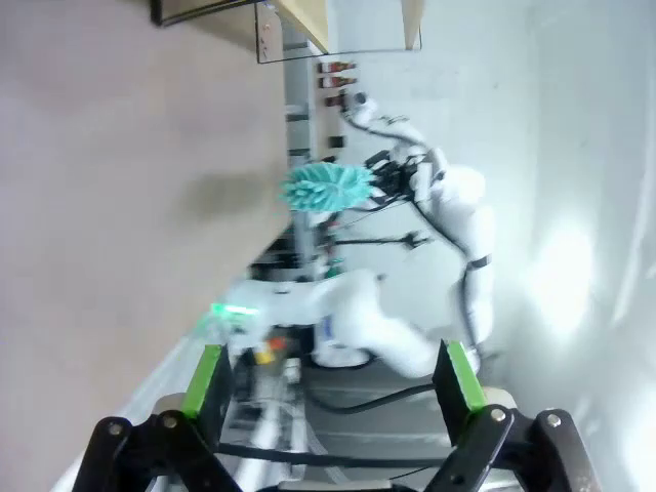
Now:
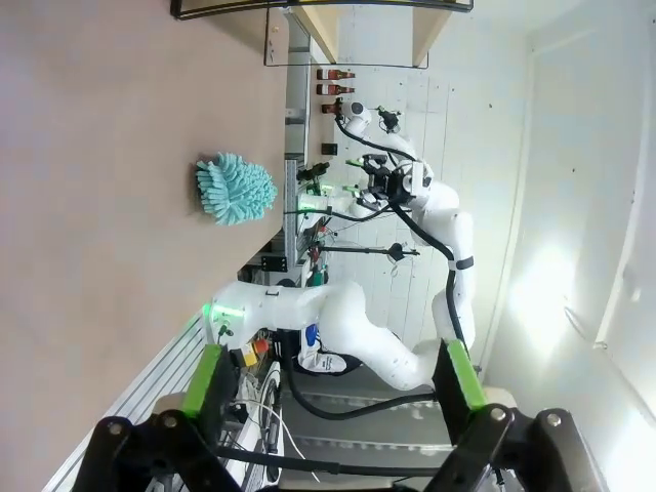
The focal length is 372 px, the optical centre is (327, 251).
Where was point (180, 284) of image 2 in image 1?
[183, 287]
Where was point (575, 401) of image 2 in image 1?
[596, 382]
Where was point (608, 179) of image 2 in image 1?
[618, 156]
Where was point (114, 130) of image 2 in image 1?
[103, 143]
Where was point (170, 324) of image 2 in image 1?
[175, 327]
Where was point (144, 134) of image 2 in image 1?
[134, 144]
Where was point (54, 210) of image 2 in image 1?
[48, 226]
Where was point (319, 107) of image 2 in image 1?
[323, 100]
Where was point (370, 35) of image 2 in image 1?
[370, 24]
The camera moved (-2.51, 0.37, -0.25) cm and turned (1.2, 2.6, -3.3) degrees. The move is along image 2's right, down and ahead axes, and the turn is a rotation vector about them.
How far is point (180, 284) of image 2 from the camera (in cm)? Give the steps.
Match in image 1: (183, 287)
Lens distortion: too large to triangulate
Estimated depth: about 49.5 cm
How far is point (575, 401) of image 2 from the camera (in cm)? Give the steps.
Match in image 1: (596, 382)
Lens distortion: too large to triangulate
Estimated depth: about 225.6 cm
